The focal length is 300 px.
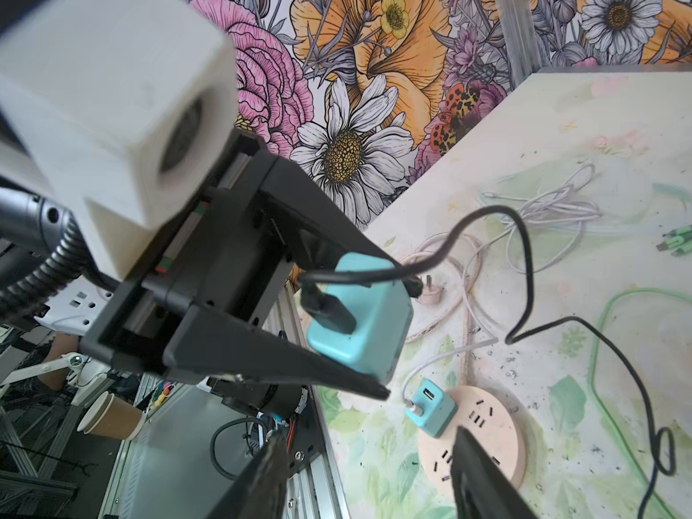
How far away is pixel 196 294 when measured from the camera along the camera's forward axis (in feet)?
0.362

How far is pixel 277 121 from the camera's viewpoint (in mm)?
600

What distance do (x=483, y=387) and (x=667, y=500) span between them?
156mm

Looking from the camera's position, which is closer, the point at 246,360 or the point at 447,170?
the point at 246,360

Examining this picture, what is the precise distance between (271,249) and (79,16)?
0.384ft

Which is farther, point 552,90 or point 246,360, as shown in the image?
point 552,90

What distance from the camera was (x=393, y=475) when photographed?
0.331 meters

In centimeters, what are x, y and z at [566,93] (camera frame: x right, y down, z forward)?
(40.7, -28.4, 53.2)

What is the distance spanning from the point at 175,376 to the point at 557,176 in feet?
1.722

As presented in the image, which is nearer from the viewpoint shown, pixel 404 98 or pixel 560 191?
pixel 560 191

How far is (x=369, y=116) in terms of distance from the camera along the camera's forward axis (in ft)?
2.101

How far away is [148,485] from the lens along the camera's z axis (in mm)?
616

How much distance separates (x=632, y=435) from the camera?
0.227m

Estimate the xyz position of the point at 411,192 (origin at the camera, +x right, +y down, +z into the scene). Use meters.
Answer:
(0.146, -0.134, 0.653)

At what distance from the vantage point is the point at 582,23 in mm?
536

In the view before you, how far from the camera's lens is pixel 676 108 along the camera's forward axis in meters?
0.379

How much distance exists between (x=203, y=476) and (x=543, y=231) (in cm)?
66.8

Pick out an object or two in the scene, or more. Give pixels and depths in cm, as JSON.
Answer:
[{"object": "charger", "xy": [363, 343], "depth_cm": 10.7}]
